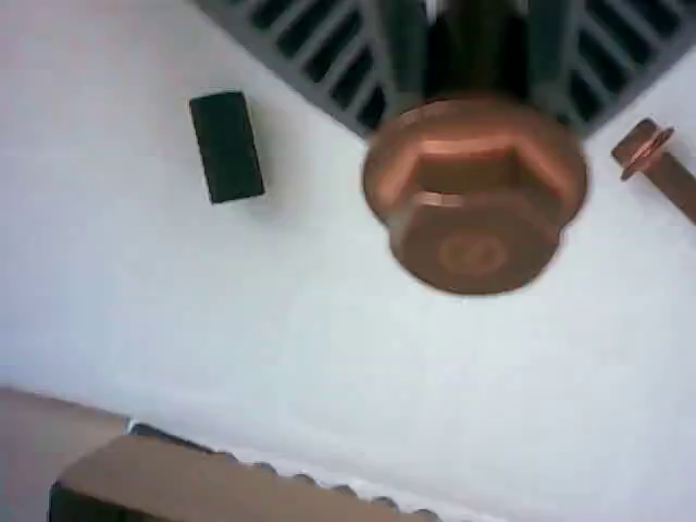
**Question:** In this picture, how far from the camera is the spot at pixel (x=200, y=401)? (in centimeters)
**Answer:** Maybe 29.1 centimeters.

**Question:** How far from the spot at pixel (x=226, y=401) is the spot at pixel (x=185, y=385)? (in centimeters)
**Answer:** ~2.6 centimeters

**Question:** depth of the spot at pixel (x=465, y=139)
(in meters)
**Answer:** It's 0.066 meters away.

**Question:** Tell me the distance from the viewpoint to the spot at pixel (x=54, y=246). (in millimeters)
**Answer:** Estimated at 279 millimeters.

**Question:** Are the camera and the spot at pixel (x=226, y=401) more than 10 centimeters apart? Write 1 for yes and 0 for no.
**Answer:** 1

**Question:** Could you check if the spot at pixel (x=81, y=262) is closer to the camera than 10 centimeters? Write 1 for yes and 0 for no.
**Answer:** 0

